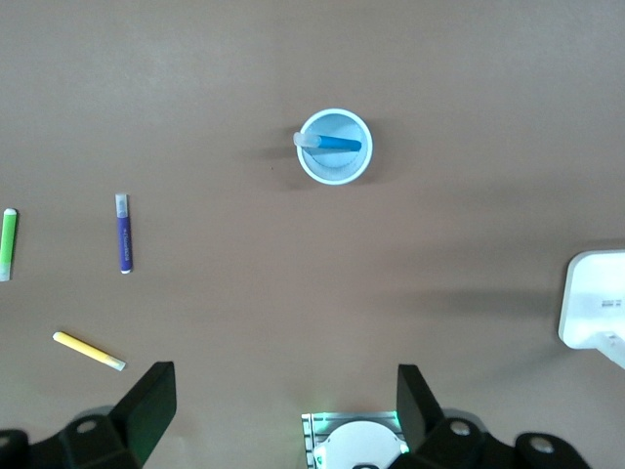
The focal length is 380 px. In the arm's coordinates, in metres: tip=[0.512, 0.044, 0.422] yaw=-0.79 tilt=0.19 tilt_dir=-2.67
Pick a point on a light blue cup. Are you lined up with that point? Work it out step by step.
Light blue cup: at (330, 166)
Spot straight below the gripper: (321, 192)
Offset right in the image ≈ 0.014 m
Offset up in the image ≈ 0.040 m
Image right, in the arm's axes = (cos(yaw), sin(yaw)) = (cos(-0.79), sin(-0.79)) = (0.704, -0.710)
Image up, in the arm's axes = (-sin(yaw), cos(yaw)) = (0.710, 0.704)
Move = offset right * image right + offset up * image up = 0.014 * (0.704, -0.710) + 0.040 * (0.710, 0.704) = (0.038, 0.018) m
Goal = tip + move = (0.512, 0.044) + (0.038, 0.018) = (0.550, 0.062) m
Length of the move = sqrt(0.038^2 + 0.018^2) = 0.042 m
Lined up (within 0.02 m)? 0.042 >= 0.02, so no
